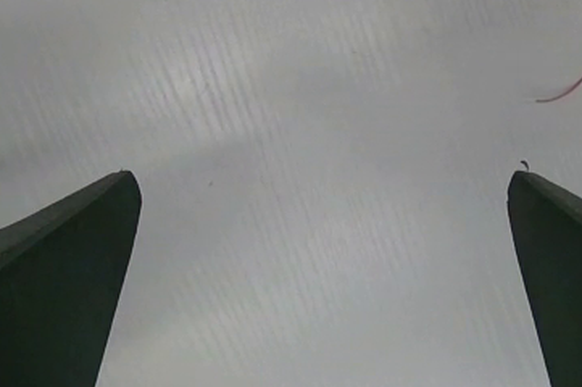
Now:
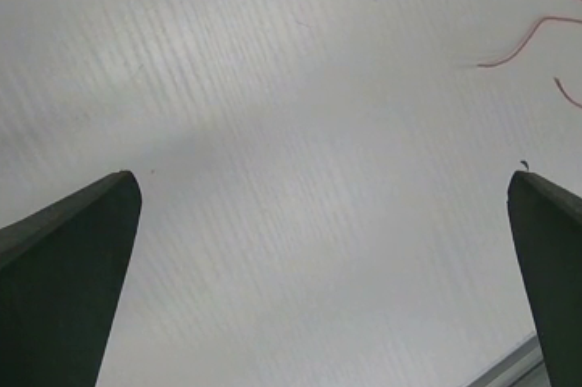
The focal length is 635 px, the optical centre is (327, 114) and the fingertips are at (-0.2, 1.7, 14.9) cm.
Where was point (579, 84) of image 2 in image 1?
out of view
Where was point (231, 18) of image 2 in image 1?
[291, 45]
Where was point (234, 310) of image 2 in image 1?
[280, 320]
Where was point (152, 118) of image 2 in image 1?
[214, 133]
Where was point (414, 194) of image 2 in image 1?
[459, 221]
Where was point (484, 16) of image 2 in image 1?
[533, 53]
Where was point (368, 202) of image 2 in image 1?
[413, 225]
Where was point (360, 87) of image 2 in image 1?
[410, 116]
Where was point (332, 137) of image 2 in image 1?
[382, 161]
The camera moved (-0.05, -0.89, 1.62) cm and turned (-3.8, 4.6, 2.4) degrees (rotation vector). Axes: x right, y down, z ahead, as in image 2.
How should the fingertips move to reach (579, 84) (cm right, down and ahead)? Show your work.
Same point in image 1: out of view, so can't triangulate
Depth by eye ≈ 36.1 cm
Right of the camera = (x - centre x) × depth / focal length = (579 - 327) × 36.1 / 635 = 14.3 cm
Down from the camera = (y - centre y) × depth / focal length = (84 - 114) × 36.1 / 635 = -1.7 cm
Offset = (right, down, depth) - fingertips = (14.3, -1.7, 36.1) - (-0.2, 1.7, 14.9) = (14.5, -3.4, 21.2) cm
Would the fingertips close on that exact spot? no
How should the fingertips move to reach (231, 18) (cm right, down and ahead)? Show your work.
Same point in image 1: (291, 45)
Lens distortion: small
With the camera's turn undone = (291, 45) rotated by (3.8, -4.6, -2.4) degrees = (235, 4)
Shift in y = 4 - 18 = -14 px
Pixels from centre = 4 - 114 = -110 px
Depth = (focal length × move down - pixels from centre × move ahead) / shift = (635 × (-0.89) - (-110) × 1.62) / (-14) = (-565.15 - (-178.2)) / (-14) = -386.95 / (-14) = 27.6 cm
Right of the camera = (x - centre x) × depth / focal length = (231 - 327) × 27.6 / 635 = -4.2 cm
Down from the camera = (y - centre y) × depth / focal length = (18 - 114) × 27.6 / 635 = -4.2 cm
Offset = (right, down, depth) - fingertips = (-4.2, -4.2, 27.6) - (-0.2, 1.7, 14.9) = (-4.0, -5.9, 12.7) cm
Would the fingertips close on that exact spot? no
